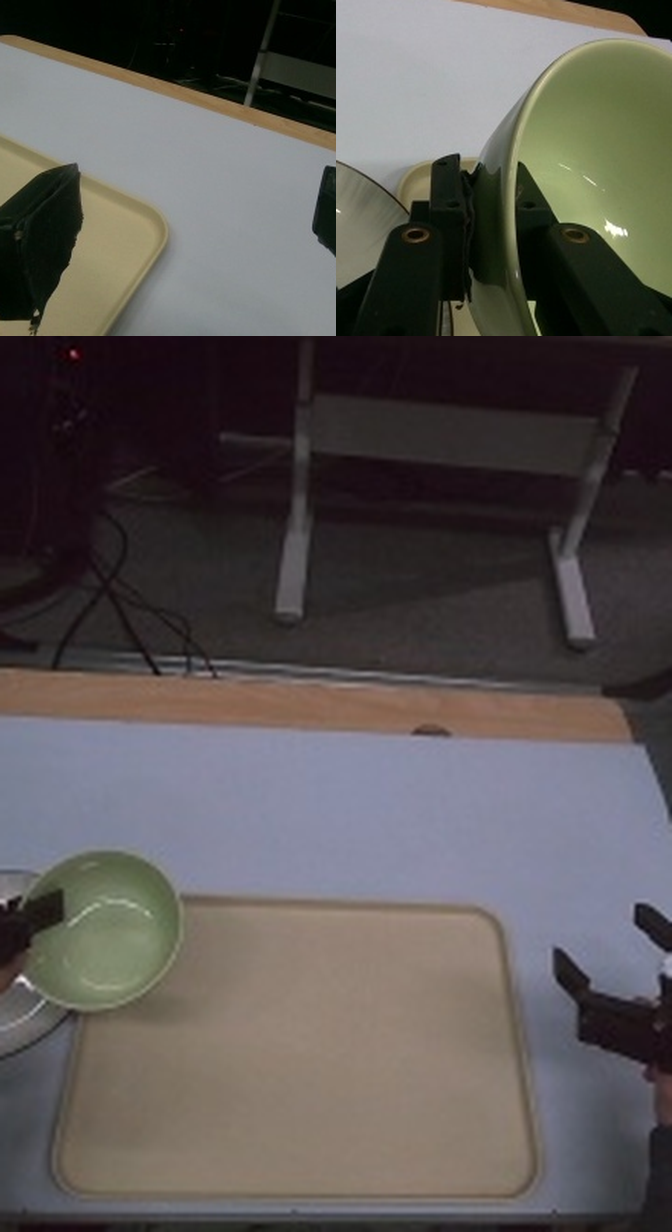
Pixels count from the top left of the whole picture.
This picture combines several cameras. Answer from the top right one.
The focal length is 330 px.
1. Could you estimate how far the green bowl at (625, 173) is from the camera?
Depth: 7.6 in.
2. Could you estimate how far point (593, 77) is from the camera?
Depth: 6.0 in.
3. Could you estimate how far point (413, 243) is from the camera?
Depth: 2.7 in.
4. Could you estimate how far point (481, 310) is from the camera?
Depth: 3.6 in.
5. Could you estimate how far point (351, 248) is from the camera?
Depth: 6.9 in.
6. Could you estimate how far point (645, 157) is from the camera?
Depth: 7.4 in.
